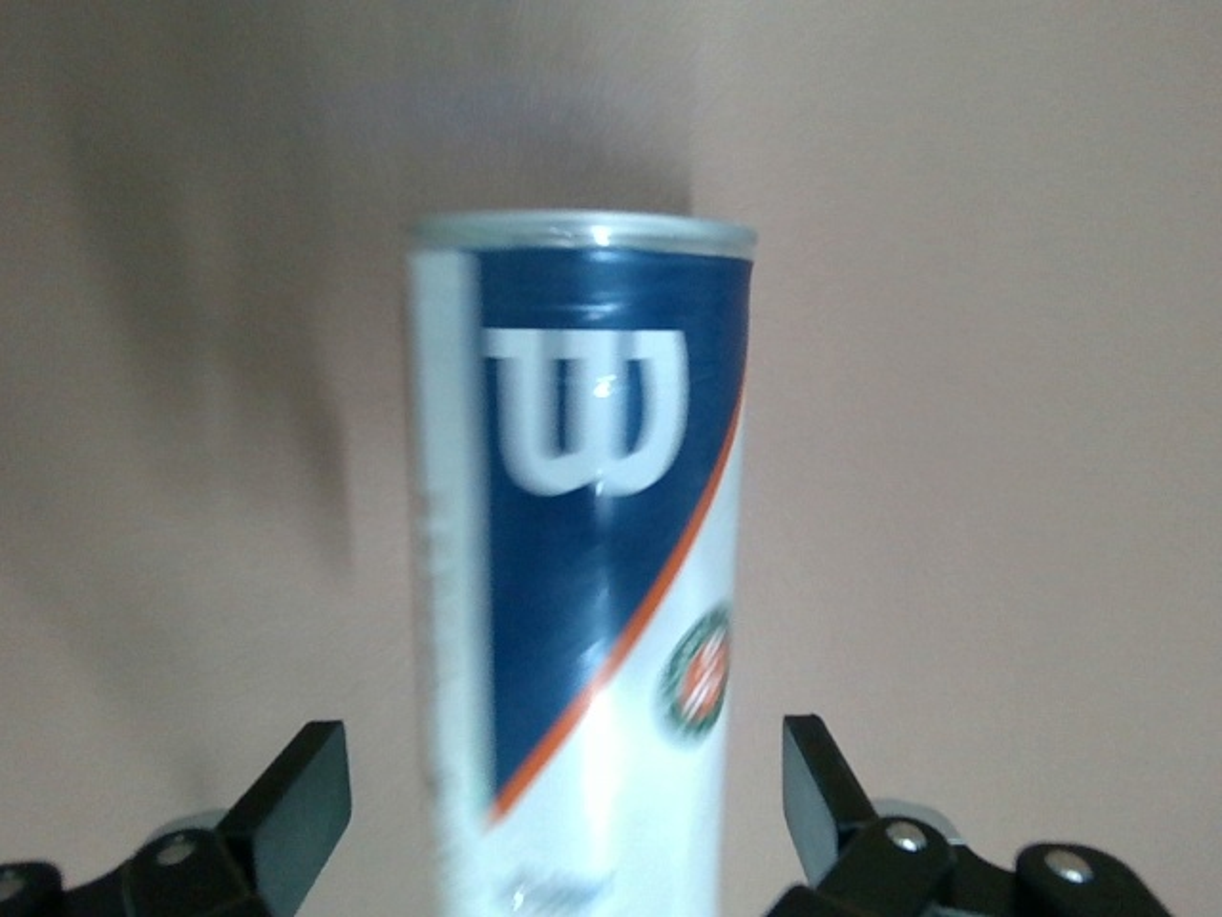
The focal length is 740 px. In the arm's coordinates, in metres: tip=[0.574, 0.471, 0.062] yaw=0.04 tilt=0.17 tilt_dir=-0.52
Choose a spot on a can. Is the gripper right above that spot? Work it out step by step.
Can: pixel (579, 339)
Where the gripper would land: (566, 730)
Offset right in the image ≈ 0.002 m
Offset up in the image ≈ 0.086 m
Image right, in the arm's axes = (cos(yaw), sin(yaw)) = (cos(0.04), sin(0.04)) = (0.999, 0.040)
Image up, in the arm's axes = (-sin(yaw), cos(yaw)) = (-0.040, 0.999)
Move = offset right * image right + offset up * image up = 0.002 * (0.999, 0.040) + 0.086 * (-0.040, 0.999) = (-0.001, 0.086) m
Goal = tip + move = (0.574, 0.471) + (-0.001, 0.086) = (0.573, 0.557) m
Distance to move = sqrt((-0.001)^2 + 0.086^2) = 0.086 m
Lined up (within 0.02 m)? 0.086 >= 0.02, so no
